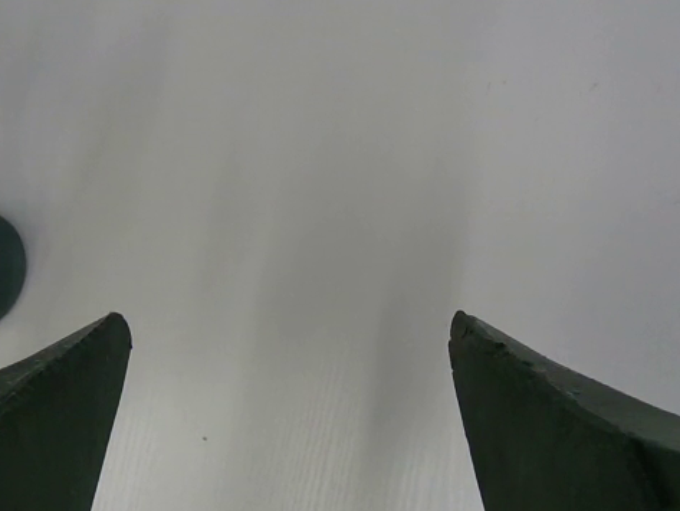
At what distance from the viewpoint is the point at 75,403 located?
0.109 m

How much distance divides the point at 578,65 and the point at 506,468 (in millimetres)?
297

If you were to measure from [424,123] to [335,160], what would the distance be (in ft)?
0.195

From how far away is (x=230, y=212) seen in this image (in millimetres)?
361

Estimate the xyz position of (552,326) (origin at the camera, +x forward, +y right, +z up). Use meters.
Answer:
(0.312, 0.115, -0.038)

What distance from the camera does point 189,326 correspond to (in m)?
0.349

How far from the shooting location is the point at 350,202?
0.348 metres

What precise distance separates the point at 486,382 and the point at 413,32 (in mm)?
297

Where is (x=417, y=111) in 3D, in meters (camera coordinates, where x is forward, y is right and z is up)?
(0.353, 0.048, 0.089)

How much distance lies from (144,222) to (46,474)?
29.3 cm

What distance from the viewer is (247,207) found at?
0.360 m

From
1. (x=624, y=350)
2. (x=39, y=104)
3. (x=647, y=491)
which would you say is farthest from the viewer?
(x=39, y=104)

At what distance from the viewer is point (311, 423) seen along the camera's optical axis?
0.324m

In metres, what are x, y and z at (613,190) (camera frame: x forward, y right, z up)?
(0.322, 0.152, 0.036)

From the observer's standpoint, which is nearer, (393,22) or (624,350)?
(624,350)

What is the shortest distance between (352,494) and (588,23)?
0.308 meters

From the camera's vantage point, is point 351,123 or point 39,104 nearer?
point 351,123

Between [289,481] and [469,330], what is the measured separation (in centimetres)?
22.2

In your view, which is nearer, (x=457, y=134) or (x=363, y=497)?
(x=363, y=497)

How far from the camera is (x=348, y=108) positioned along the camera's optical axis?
1.187ft

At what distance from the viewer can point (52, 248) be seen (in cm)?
38.0

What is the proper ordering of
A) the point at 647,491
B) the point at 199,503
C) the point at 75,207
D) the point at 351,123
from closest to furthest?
1. the point at 647,491
2. the point at 199,503
3. the point at 351,123
4. the point at 75,207

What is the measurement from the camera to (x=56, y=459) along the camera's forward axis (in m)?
0.100
